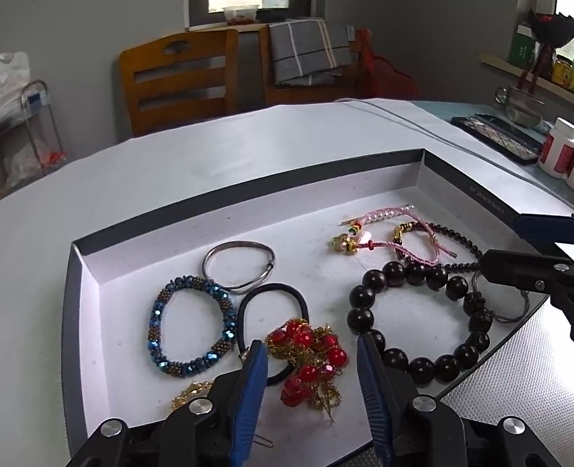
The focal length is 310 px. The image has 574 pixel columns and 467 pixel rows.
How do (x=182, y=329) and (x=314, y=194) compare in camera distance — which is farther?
(x=314, y=194)

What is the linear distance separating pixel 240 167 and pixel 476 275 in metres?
0.240

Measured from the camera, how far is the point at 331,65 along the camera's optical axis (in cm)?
97.7

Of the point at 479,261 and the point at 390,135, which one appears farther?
the point at 390,135

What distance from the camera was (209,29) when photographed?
2.926 feet

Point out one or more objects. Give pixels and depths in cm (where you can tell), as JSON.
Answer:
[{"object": "tray", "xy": [124, 261], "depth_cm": 18.8}, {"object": "small gold chain", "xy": [190, 391]}]

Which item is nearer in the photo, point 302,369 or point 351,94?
point 302,369

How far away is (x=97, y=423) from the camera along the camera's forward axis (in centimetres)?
10.2

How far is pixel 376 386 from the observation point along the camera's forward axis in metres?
0.081

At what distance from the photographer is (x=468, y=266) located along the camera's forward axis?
0.609ft

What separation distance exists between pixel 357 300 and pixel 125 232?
0.149 m

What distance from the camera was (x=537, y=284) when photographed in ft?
0.349

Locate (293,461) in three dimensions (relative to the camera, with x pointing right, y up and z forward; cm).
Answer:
(0.1, -9.6, 10.5)

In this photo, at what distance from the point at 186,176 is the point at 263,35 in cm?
85.5

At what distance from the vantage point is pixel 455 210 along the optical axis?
9.39 inches

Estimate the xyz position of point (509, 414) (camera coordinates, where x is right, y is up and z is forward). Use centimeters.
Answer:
(11.7, -9.3, 10.9)

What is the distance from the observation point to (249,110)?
1.069m

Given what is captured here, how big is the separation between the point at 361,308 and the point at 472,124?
1.533 feet
